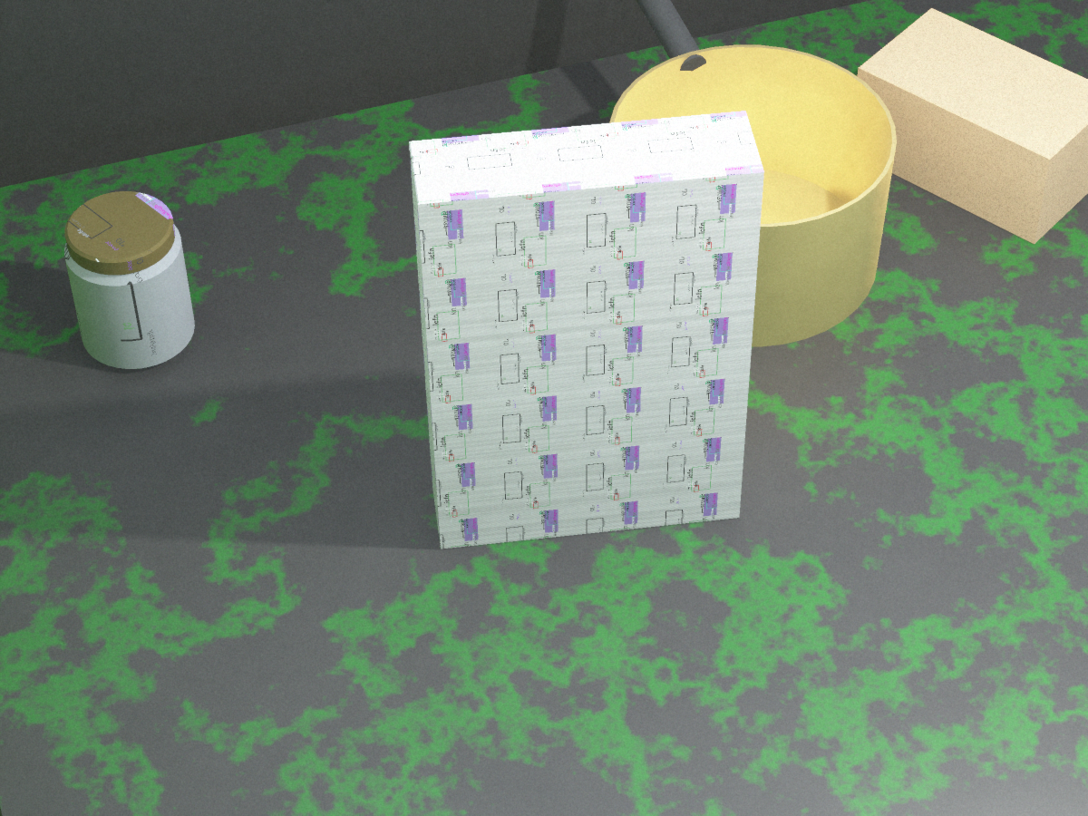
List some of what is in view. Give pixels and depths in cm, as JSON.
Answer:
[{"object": "jar", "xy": [129, 280], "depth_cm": 158.0}]

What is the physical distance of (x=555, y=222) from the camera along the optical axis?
4.383 feet

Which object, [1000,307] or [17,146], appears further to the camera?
[17,146]

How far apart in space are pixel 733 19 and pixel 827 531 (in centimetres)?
59.9

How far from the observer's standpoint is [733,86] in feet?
5.67

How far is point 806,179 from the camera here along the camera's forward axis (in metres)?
1.77

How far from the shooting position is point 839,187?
1.75 meters

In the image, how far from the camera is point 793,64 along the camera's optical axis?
170.7 centimetres

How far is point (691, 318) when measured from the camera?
140.4cm

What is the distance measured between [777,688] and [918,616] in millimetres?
108

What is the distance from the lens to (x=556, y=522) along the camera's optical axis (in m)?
1.52

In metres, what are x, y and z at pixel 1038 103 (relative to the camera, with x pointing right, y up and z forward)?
(0.360, 0.221, 1.708)

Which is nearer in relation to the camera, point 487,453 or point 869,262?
point 487,453

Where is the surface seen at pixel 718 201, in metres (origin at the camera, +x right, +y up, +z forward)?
(0.100, 0.118, 1.340)

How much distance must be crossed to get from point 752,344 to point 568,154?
35.2 centimetres

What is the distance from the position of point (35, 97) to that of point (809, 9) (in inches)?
25.62

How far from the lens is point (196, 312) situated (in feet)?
5.53

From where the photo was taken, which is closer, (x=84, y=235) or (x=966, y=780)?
(x=966, y=780)
